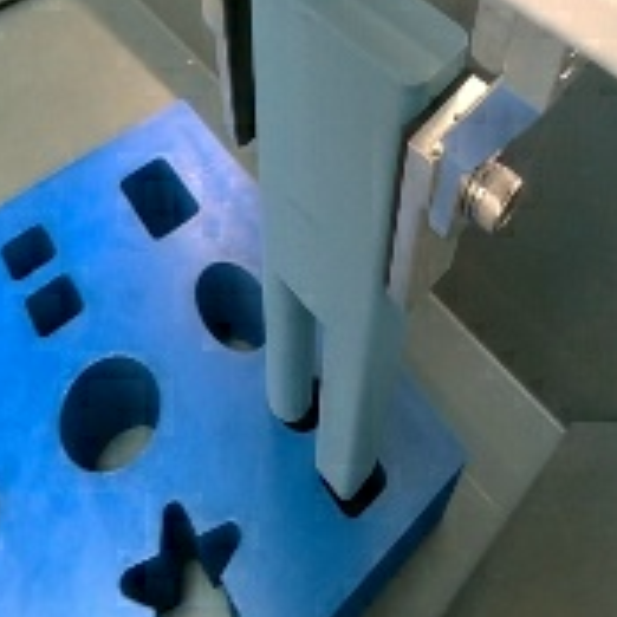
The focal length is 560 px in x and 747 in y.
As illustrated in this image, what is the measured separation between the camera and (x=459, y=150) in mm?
103

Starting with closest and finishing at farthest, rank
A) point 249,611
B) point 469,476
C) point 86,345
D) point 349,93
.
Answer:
point 349,93
point 249,611
point 86,345
point 469,476

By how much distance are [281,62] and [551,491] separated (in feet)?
0.70

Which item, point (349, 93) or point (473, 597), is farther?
point (473, 597)

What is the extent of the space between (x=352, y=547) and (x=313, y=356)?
5.7cm

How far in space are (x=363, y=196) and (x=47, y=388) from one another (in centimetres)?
17.7

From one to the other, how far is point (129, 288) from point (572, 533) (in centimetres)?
21.7

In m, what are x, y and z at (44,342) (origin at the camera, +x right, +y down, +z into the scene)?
(-0.121, 0.012, 0.253)

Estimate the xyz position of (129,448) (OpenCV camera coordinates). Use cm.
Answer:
(-9.0, 5.3, 27.9)

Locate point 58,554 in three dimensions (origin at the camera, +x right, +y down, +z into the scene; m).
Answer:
(-0.095, 0.070, 0.209)

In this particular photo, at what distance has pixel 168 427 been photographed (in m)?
0.23

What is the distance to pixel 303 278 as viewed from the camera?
0.16 m

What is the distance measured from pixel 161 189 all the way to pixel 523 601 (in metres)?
0.24

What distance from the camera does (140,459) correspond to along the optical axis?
0.747ft

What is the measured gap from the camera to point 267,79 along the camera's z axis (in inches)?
5.25

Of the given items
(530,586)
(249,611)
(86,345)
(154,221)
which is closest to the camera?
(249,611)

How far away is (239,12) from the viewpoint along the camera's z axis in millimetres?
132

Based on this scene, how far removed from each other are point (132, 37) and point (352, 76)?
393 millimetres

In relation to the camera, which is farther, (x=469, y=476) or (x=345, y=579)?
(x=469, y=476)

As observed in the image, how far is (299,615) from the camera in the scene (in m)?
0.20

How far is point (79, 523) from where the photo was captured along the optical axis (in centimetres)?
21.5

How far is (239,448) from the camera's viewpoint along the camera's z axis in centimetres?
23.1
